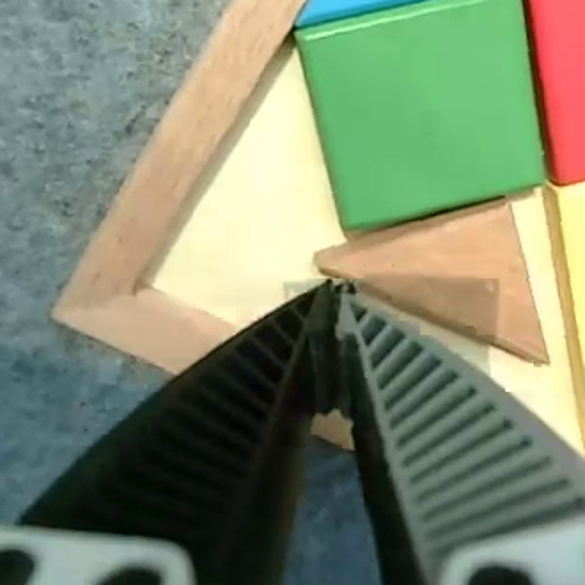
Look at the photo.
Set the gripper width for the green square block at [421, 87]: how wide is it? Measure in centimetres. Approximately 3.5 centimetres
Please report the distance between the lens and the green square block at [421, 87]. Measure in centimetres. Approximately 12.7 centimetres
